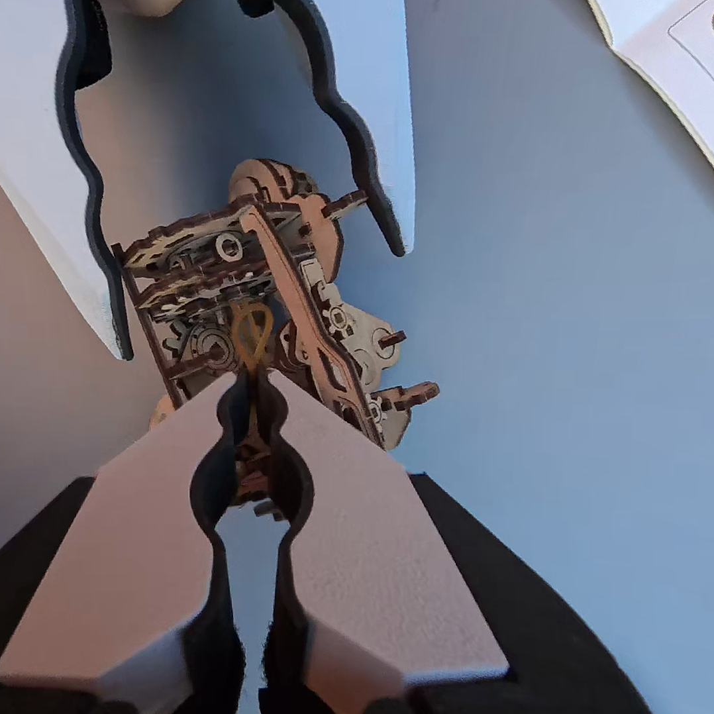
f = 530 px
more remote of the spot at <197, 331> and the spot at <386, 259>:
spot at <386, 259>
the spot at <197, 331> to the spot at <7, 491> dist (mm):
131
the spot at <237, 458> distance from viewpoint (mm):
137
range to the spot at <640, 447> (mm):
217
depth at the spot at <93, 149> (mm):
206
